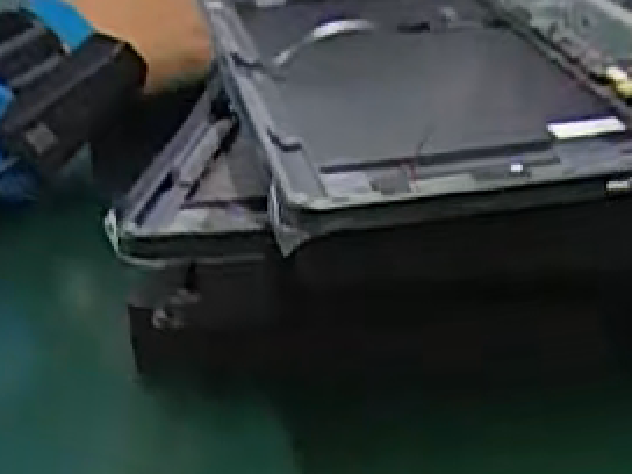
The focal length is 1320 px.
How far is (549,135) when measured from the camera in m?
0.361

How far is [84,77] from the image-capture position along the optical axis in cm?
60.5

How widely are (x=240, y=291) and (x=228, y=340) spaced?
0.022m

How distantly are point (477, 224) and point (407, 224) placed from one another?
18 mm

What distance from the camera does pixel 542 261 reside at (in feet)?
1.098

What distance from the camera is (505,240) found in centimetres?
32.8

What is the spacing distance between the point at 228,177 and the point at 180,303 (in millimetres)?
41

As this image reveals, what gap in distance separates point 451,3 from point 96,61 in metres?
0.197

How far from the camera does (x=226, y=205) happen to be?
40.5 cm

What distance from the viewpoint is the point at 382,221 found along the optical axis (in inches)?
12.49

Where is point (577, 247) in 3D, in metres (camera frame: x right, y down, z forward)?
(0.066, 0.003, 0.332)

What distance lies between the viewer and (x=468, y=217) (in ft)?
1.052

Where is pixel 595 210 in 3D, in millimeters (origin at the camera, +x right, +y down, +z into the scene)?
(69, -7, 324)

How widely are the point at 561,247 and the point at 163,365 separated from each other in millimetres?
148

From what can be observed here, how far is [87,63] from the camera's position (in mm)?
607

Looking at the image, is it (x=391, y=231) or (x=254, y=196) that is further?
(x=254, y=196)

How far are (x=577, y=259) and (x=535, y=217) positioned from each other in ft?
0.063

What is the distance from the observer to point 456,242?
327 mm

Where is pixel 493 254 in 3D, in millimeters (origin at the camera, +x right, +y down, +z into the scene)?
(45, 4, 331)
